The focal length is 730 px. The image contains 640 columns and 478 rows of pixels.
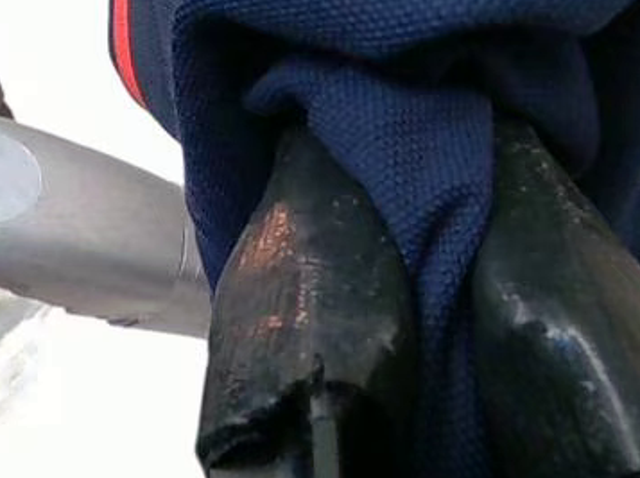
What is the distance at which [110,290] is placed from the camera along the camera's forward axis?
368 millimetres

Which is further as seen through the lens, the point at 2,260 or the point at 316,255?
the point at 2,260

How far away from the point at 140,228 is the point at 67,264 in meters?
0.04

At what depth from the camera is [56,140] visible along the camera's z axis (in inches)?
14.28

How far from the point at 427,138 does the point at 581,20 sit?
17 millimetres

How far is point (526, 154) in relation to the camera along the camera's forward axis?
65 millimetres

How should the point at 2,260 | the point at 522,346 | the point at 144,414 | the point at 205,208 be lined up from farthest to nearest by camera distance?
1. the point at 144,414
2. the point at 2,260
3. the point at 205,208
4. the point at 522,346

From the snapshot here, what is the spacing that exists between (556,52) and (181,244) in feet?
1.09

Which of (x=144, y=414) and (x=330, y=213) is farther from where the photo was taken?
(x=144, y=414)

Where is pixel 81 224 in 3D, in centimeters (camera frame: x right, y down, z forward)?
(-11.3, -0.7, 34.6)

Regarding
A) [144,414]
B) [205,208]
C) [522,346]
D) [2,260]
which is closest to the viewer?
[522,346]

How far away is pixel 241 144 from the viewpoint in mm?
81

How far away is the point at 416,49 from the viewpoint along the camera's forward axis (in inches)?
2.47

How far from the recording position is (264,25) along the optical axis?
0.07 m

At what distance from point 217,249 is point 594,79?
0.05 meters

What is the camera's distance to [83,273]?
35.4cm

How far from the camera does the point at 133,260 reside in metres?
0.37

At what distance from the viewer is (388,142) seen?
0.203ft

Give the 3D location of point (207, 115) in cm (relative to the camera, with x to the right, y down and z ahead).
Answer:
(-1.2, -1.3, 7.7)

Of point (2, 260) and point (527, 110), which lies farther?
point (2, 260)

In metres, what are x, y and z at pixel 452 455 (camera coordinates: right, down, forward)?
(0.011, 0.018, 0.063)

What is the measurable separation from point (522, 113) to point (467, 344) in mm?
24
